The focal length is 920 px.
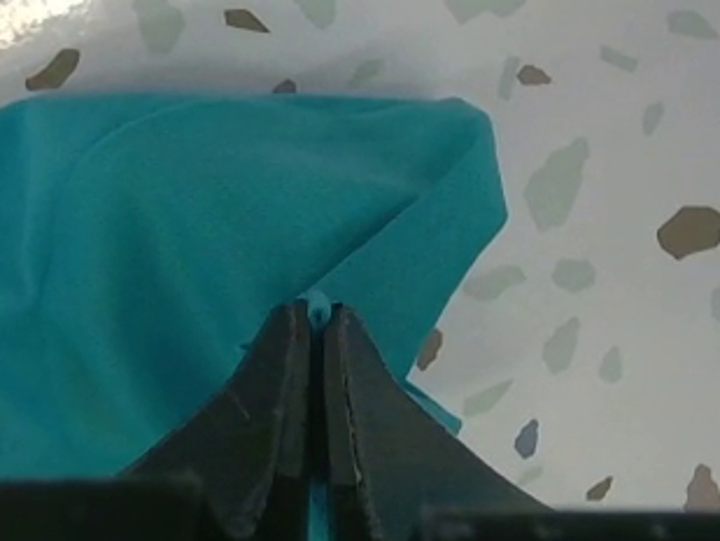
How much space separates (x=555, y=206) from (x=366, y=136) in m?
0.06

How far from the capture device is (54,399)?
0.21 metres

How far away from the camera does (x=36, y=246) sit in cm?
19.5

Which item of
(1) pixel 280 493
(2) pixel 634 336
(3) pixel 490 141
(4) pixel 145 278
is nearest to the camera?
(1) pixel 280 493

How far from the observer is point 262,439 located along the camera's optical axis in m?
0.09

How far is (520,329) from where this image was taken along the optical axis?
0.24 m

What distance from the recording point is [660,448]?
262 millimetres

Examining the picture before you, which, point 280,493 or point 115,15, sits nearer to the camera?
point 280,493

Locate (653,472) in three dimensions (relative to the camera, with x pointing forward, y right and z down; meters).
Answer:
(0.264, 0.082, 0.056)

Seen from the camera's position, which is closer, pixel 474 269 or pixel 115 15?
pixel 115 15

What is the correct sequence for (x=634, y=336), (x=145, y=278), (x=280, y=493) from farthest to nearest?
(x=634, y=336), (x=145, y=278), (x=280, y=493)

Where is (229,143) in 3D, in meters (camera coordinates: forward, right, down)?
(0.197, -0.028, -0.028)

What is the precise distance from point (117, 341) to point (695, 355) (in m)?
0.16

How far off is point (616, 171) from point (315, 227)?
0.09 metres

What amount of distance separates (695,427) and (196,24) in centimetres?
17.5

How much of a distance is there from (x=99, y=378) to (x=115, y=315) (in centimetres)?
1.6

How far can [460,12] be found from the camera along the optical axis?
0.22 metres

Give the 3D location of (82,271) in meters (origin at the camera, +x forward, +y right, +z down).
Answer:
(0.194, -0.059, 0.000)

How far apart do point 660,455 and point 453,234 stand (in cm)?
9.7

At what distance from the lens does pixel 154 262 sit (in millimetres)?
194

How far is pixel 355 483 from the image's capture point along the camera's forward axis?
0.259 feet

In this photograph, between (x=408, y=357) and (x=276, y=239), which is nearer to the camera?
(x=276, y=239)

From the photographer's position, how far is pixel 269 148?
0.20m
